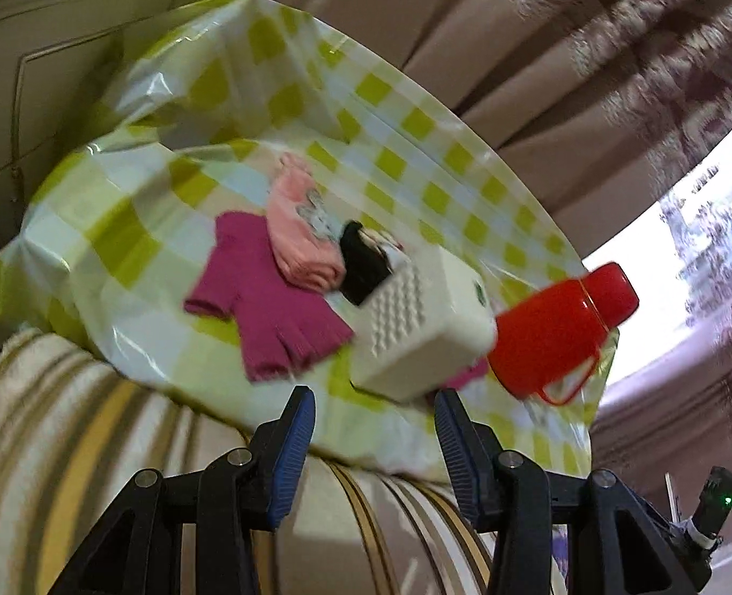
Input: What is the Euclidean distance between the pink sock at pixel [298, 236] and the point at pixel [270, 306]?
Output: Straight line: 7.9 cm.
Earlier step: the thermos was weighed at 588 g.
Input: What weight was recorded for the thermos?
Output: The thermos was recorded at 588 g.
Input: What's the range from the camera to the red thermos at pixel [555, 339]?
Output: The red thermos at pixel [555, 339] sits about 37.6 cm away.
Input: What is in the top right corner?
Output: A patterned curtain
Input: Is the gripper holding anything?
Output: No, it's empty
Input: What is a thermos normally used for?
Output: Keeping drinks hot or cold
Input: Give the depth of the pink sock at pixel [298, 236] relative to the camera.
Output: 29.4 cm from the camera.
